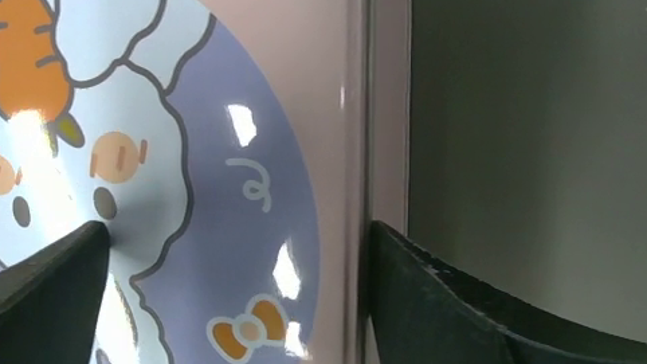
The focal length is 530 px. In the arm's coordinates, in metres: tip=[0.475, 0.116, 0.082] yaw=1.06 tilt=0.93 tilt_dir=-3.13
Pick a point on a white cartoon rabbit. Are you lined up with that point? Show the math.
White cartoon rabbit: pixel (47, 55)
Going straight down, the gripper lands at: (235, 233)
Offset right in the picture ~ -0.039 m
Offset up in the picture ~ 0.049 m
Picture right, in the arm's axes = (cos(yaw), sin(yaw)) = (cos(1.06), sin(1.06)) = (0.489, 0.872)
Picture up, in the arm's axes = (-sin(yaw), cos(yaw)) = (-0.872, 0.489)
Move = offset right * picture right + offset up * picture up = -0.039 * (0.489, 0.872) + 0.049 * (-0.872, 0.489) = (-0.062, -0.010) m
New position = tip + move = (0.475, 0.116) + (-0.062, -0.010) = (0.413, 0.106) m
Distance to move = sqrt((-0.062)**2 + (-0.010)**2) = 0.063 m
Lined up (within 0.02 m)? 0.063 >= 0.02, so no
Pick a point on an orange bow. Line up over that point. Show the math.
Orange bow: pixel (235, 337)
Going straight down, the gripper lands at: (235, 233)
Offset right in the picture ~ 0.013 m
Offset up in the picture ~ -0.020 m
Picture right, in the arm's axes = (cos(yaw), sin(yaw)) = (cos(1.06), sin(1.06)) = (0.489, 0.872)
Picture up, in the arm's axes = (-sin(yaw), cos(yaw)) = (-0.872, 0.489)
Move = offset right * picture right + offset up * picture up = 0.013 * (0.489, 0.872) + (-0.020) * (-0.872, 0.489) = (0.024, 0.002) m
New position = tip + move = (0.475, 0.116) + (0.024, 0.002) = (0.499, 0.118) m
Distance to move = sqrt(0.024**2 + 0.002**2) = 0.024 m
Lined up to begin with (within 0.02 m)? 0.024 >= 0.02, so no
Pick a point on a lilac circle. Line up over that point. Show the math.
Lilac circle: pixel (219, 263)
Going straight down, the gripper lands at: (235, 233)
Offset right in the picture ~ 0.009 m (measured in the arm's xy plane; from this camera angle, the point appears left of the landing spot)
Offset up in the picture ~ -0.002 m
Picture right, in the arm's axes = (cos(yaw), sin(yaw)) = (cos(1.06), sin(1.06)) = (0.489, 0.872)
Picture up, in the arm's axes = (-sin(yaw), cos(yaw)) = (-0.872, 0.489)
Move = offset right * picture right + offset up * picture up = 0.009 * (0.489, 0.872) + (-0.002) * (-0.872, 0.489) = (0.006, 0.007) m
New position = tip + move = (0.475, 0.116) + (0.006, 0.007) = (0.481, 0.123) m
Distance to move = sqrt(0.006**2 + 0.007**2) = 0.009 m
Lined up to begin with (within 0.02 m)? 0.009 < 0.02, so yes
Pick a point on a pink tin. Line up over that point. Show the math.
Pink tin: pixel (145, 62)
Going straight down, the gripper lands at: (235, 233)
Offset right in the picture ~ -0.009 m
Offset up in the picture ~ 0.047 m
Picture right, in the arm's axes = (cos(yaw), sin(yaw)) = (cos(1.06), sin(1.06)) = (0.489, 0.872)
Picture up, in the arm's axes = (-sin(yaw), cos(yaw)) = (-0.872, 0.489)
Move = offset right * picture right + offset up * picture up = -0.009 * (0.489, 0.872) + 0.047 * (-0.872, 0.489) = (-0.045, 0.015) m
New position = tip + move = (0.475, 0.116) + (-0.045, 0.015) = (0.430, 0.131) m
Distance to move = sqrt((-0.045)**2 + 0.015**2) = 0.047 m
Lined up to begin with (within 0.02 m)? 0.047 >= 0.02, so no
